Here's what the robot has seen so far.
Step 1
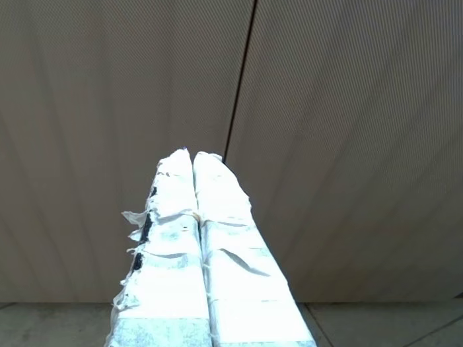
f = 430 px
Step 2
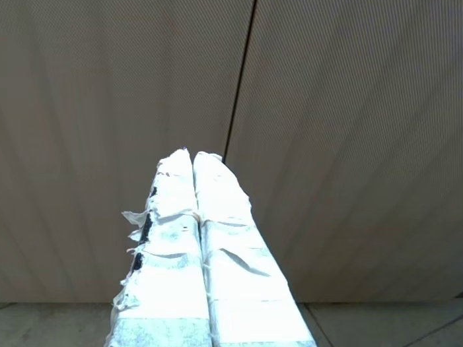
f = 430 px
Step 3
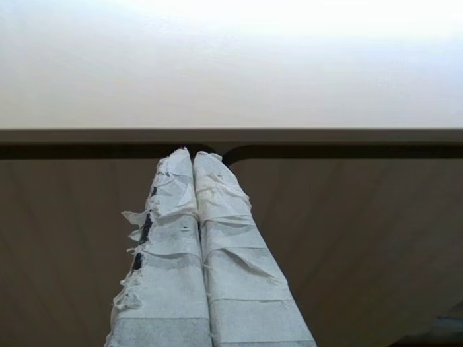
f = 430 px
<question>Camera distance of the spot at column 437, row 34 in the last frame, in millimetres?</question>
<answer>449</answer>
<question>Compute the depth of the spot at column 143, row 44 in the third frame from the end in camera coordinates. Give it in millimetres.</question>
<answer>283</answer>
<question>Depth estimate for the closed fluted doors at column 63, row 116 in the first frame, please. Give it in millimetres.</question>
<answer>327</answer>
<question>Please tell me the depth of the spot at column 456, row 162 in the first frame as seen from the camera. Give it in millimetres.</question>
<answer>438</answer>
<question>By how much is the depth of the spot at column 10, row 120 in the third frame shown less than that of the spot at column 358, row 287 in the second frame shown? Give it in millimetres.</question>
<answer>374</answer>
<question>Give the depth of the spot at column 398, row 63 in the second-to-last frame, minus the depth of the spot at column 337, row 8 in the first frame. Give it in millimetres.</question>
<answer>43</answer>
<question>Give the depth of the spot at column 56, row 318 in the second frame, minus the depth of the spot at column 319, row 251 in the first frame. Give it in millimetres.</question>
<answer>123</answer>
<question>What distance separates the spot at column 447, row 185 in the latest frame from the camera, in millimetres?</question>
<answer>442</answer>
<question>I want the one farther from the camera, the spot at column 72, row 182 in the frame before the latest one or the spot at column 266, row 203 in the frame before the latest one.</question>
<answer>spot at column 266, row 203 in the frame before the latest one</answer>
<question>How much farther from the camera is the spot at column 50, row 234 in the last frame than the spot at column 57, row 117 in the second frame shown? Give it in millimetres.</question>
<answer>117</answer>
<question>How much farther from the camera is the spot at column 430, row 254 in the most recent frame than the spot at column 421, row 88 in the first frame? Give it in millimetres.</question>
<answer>216</answer>
